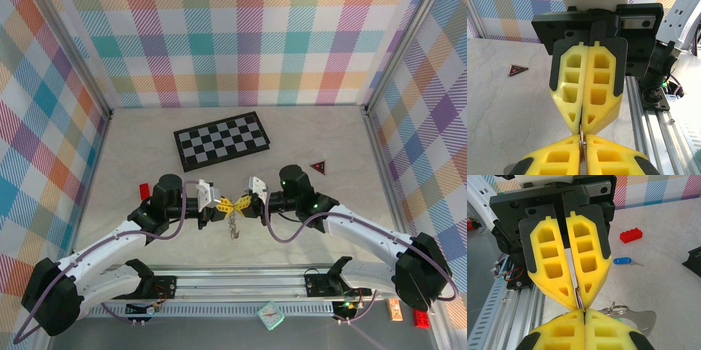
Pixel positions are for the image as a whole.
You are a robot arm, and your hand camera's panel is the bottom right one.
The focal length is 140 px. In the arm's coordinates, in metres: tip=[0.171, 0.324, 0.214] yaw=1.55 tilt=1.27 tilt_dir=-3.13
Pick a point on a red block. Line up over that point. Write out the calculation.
Red block: pixel (631, 235)
Where the gripper would land: (584, 317)
Gap right in the image ≈ 0.134 m
Gap up in the image ≈ 0.340 m
Image right, in the arm's axes = (cos(yaw), sin(yaw)) = (cos(1.55), sin(1.55)) = (0.021, 1.000)
Image up, in the arm's axes = (-sin(yaw), cos(yaw)) = (-1.000, 0.021)
Move = gap right · image right + gap up · image up = 0.134 · (0.021, 1.000) + 0.340 · (-1.000, 0.021) = (-0.337, 0.141) m
Target = tip + move = (0.171, 0.324) + (-0.337, 0.141) = (-0.166, 0.465) m
Length of the move = √((-0.337)² + 0.141²) = 0.365 m
Lined up before moving (within 0.02 m)? 0.365 ≥ 0.02, so no
